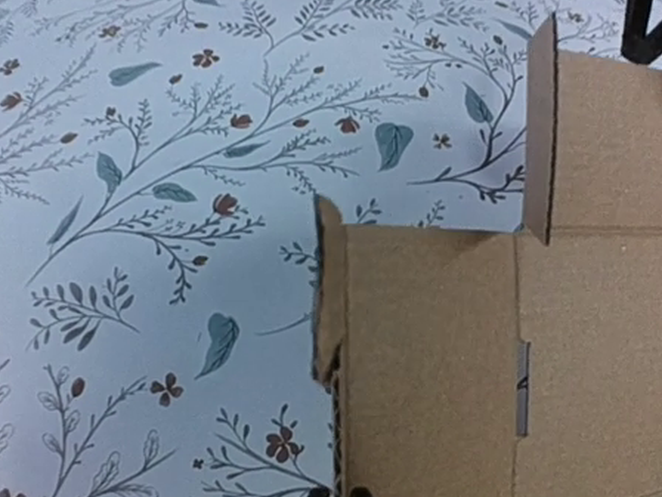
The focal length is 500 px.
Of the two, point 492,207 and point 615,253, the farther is point 492,207.
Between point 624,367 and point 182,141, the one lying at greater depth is point 182,141.
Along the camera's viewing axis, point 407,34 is 30.2 centimeters out.
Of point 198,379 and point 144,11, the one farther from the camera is point 144,11.
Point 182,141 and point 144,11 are 13.6 centimeters apart.
